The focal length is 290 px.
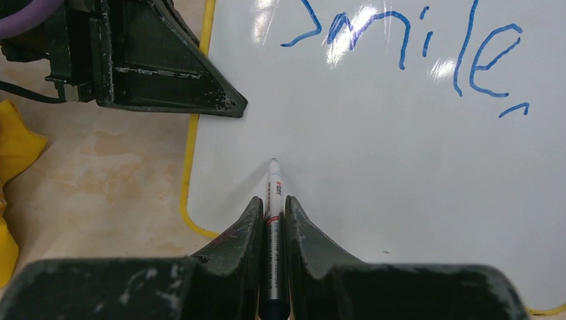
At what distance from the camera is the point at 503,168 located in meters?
0.208

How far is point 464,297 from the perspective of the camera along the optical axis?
0.032 meters

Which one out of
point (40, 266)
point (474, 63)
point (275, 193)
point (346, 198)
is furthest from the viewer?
point (346, 198)

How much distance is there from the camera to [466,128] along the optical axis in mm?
199

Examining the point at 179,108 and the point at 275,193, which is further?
the point at 179,108

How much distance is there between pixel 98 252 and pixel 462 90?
30.2 centimetres

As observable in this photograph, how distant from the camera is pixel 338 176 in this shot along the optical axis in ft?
0.728

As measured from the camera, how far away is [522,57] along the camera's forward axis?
0.581 ft

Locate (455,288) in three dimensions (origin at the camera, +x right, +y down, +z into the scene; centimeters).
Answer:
(1.9, 1.4, 3.2)

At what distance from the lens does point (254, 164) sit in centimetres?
22.3

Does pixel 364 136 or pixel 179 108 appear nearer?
pixel 179 108

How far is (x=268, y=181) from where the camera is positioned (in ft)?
0.554

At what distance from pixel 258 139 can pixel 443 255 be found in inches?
7.17

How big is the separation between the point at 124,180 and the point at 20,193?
82 millimetres

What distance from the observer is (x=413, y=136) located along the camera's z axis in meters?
0.204

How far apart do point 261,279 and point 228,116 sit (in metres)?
0.136

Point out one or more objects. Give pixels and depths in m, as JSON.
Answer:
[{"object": "white marker", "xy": [273, 176], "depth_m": 0.171}]

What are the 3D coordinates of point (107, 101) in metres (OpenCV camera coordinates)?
(-0.102, -0.034, 0.169)
